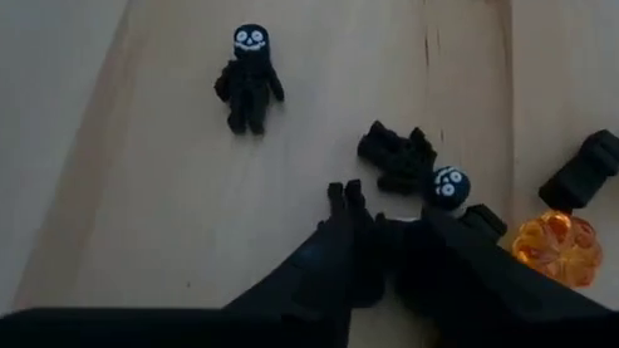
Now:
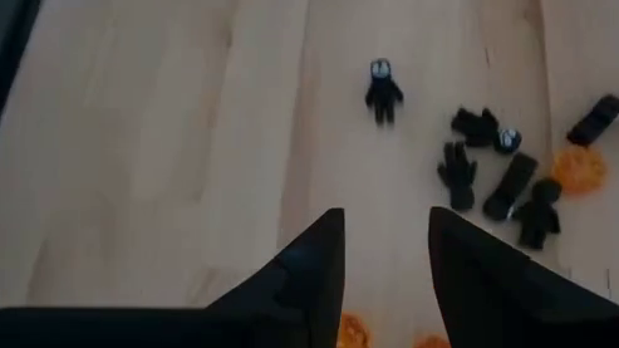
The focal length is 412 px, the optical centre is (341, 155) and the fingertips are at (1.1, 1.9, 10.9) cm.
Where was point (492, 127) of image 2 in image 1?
[425, 162]
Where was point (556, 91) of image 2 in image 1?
[524, 115]
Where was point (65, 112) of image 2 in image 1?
out of view
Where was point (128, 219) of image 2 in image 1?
out of view
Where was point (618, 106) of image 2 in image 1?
out of view
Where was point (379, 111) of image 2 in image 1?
[237, 112]
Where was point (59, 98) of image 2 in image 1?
out of view
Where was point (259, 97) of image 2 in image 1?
[31, 61]
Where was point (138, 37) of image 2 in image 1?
out of view
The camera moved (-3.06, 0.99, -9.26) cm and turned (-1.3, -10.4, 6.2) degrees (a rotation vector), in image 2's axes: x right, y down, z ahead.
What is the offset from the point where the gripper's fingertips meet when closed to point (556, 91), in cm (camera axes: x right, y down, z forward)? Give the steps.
Same point in image 1: (524, 115)
Lens distortion: small
Corrected for the turn = (524, 115) rotated by (1.3, 10.4, -6.2) degrees = (616, 75)
Disparity in x = 616 - 556 = 60 px
Pixels from centre = 616 - 341 = 275 px
Depth = (focal length · move right - pixels from centre · move ahead) / disparity = (412 · (-3.06) - 275 · (-9.26)) / 60 = (-1260.72 - (-2546.5)) / 60 = 1285.78 / 60 = 21.4 cm
Right of the camera ≈ 11.3 cm
Down from the camera ≈ -3.4 cm
Offset = (right, down, depth) - fingertips = (11.3, -3.4, 21.4) - (1.1, 1.9, 10.9) = (10.2, -5.3, 10.5) cm
If I closed now, would that point be between the fingertips? no
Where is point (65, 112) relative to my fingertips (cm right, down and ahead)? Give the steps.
Same point in image 1: out of view, so can't triangulate
Estimated depth ≈ 25.8 cm
Right of the camera ≈ -17.5 cm
Down from the camera ≈ -2.7 cm
Offset = (right, down, depth) - fingertips = (-17.5, -2.7, 25.8) - (1.1, 1.9, 10.9) = (-18.6, -4.6, 14.9) cm
If I closed now, would that point be between the fingertips? no
